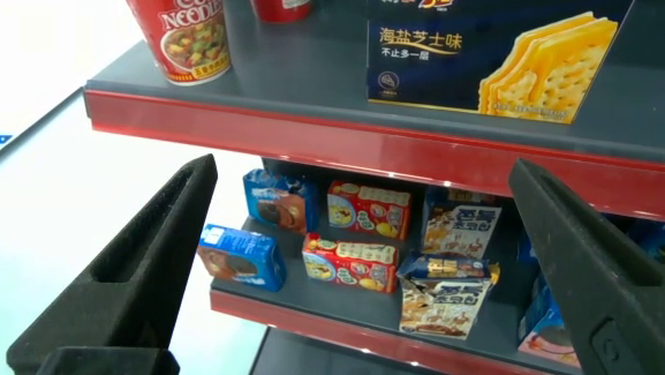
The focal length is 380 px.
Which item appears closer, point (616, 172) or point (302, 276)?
point (616, 172)

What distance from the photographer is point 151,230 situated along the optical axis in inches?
3.69

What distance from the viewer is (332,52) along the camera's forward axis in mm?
384

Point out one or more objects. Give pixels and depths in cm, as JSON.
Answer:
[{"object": "dark blue cracker box", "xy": [506, 47], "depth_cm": 26.4}]

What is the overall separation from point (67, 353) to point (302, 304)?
0.594 meters

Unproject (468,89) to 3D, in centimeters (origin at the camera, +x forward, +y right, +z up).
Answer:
(29.2, 10.5, 7.6)

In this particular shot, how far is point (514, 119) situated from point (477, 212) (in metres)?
0.298

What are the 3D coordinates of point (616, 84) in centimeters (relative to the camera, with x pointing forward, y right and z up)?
(31.5, 23.8, 8.6)

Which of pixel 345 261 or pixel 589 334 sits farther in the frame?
pixel 345 261

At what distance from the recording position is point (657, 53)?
342 millimetres

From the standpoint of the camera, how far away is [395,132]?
12.03 inches

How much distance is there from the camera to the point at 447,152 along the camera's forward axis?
296 millimetres

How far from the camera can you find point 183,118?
0.365 m

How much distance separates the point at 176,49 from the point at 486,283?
43.9 cm

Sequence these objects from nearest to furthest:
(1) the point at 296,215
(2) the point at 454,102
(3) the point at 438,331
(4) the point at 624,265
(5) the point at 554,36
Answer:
(4) the point at 624,265, (5) the point at 554,36, (2) the point at 454,102, (3) the point at 438,331, (1) the point at 296,215

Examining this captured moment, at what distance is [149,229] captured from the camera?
0.306 feet

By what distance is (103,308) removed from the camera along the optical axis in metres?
0.072

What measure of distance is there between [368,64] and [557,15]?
5.18 inches
